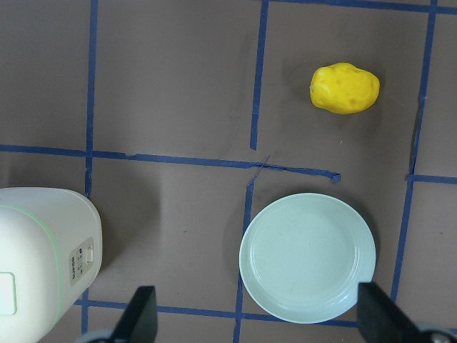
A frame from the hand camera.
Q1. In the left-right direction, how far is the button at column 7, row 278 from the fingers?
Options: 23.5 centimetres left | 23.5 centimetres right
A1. 23.5 centimetres left

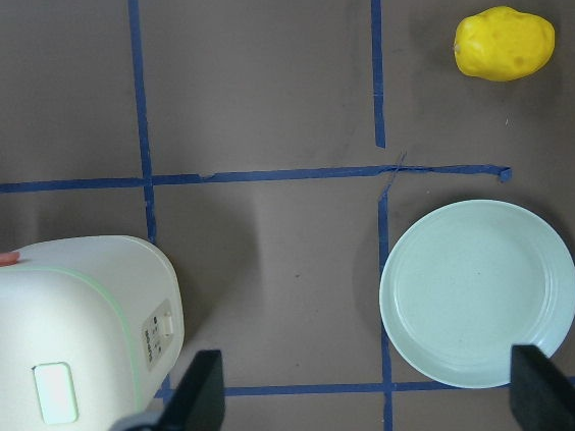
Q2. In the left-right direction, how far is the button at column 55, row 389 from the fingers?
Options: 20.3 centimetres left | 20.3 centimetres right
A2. 20.3 centimetres left

